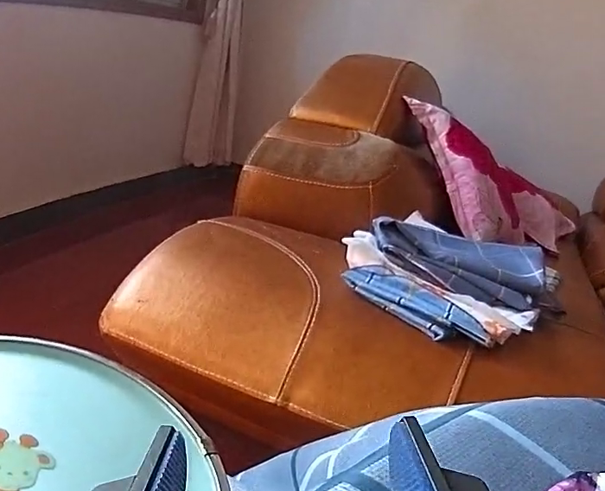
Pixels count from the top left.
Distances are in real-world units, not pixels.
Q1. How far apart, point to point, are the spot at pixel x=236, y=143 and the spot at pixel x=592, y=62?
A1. 1.91 metres.

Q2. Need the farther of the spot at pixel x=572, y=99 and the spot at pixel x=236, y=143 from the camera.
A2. The spot at pixel x=236, y=143.

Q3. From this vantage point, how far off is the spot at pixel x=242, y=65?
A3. 2.76 metres.

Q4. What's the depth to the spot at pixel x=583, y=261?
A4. 1.79 metres.

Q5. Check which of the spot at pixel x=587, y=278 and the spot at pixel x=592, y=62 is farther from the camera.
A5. The spot at pixel x=592, y=62.

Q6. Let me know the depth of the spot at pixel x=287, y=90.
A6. 2.73 metres.

